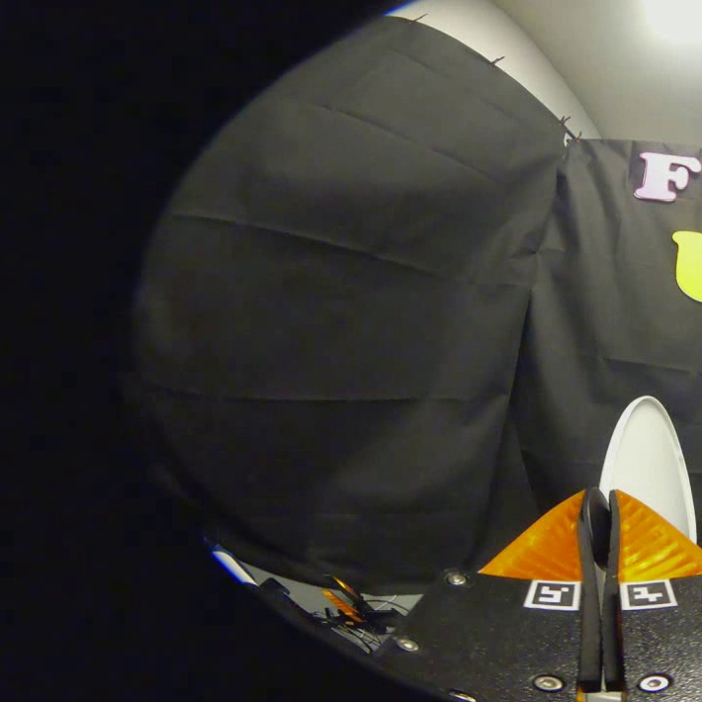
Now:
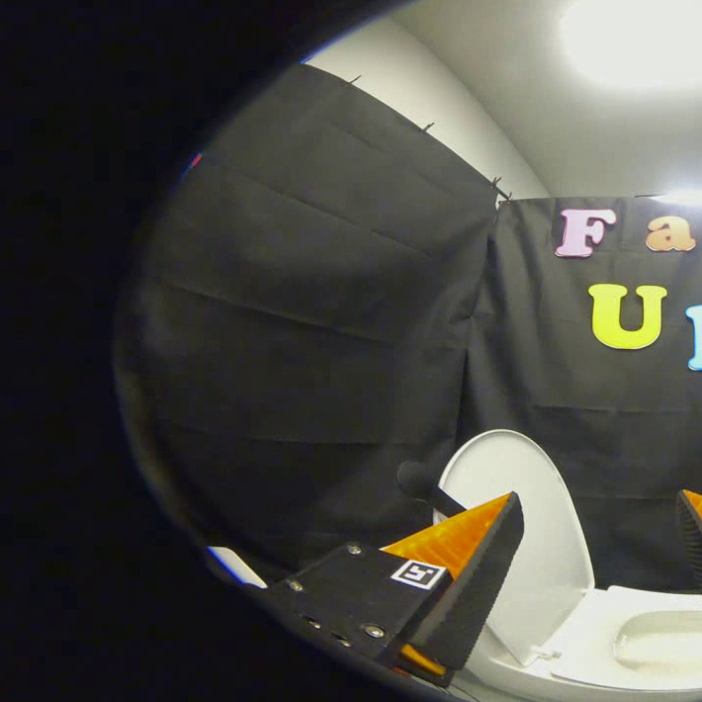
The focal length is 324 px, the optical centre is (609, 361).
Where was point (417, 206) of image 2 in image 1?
[484, 128]
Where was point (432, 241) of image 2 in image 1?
[498, 167]
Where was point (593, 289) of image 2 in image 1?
[678, 235]
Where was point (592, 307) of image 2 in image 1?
[676, 255]
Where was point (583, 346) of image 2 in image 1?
[665, 296]
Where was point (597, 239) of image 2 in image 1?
[681, 185]
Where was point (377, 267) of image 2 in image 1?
[433, 186]
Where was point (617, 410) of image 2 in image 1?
[699, 373]
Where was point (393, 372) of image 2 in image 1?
[443, 310]
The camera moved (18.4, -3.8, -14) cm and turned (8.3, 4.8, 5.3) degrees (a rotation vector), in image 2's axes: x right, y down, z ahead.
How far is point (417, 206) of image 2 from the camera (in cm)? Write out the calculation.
Same point in image 1: (484, 128)
Lens distortion: too large to triangulate
Estimated depth ≈ 94.2 cm
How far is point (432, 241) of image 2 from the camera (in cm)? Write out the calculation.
Same point in image 1: (498, 167)
Lens distortion: too large to triangulate
Estimated depth ≈ 103.1 cm
